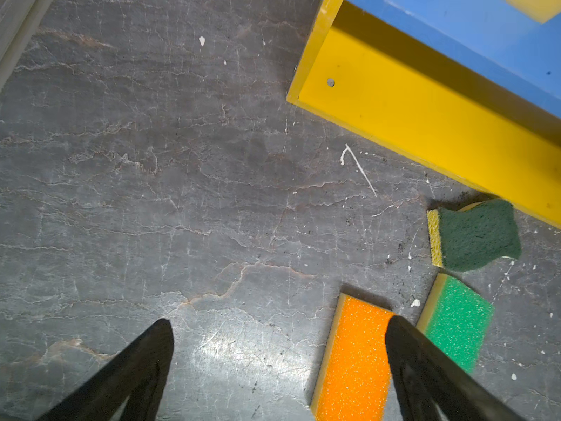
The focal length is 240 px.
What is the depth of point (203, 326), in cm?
23.6
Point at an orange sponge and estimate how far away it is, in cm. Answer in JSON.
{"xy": [355, 374], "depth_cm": 24.1}
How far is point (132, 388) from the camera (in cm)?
7.1
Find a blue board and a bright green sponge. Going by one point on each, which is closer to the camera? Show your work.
Blue board: pixel (553, 62), depth ≈ 16.5 cm
Bright green sponge: pixel (455, 318), depth ≈ 26.7 cm
Comparison: 16.5 < 26.7
Answer: blue board
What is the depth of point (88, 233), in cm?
22.7
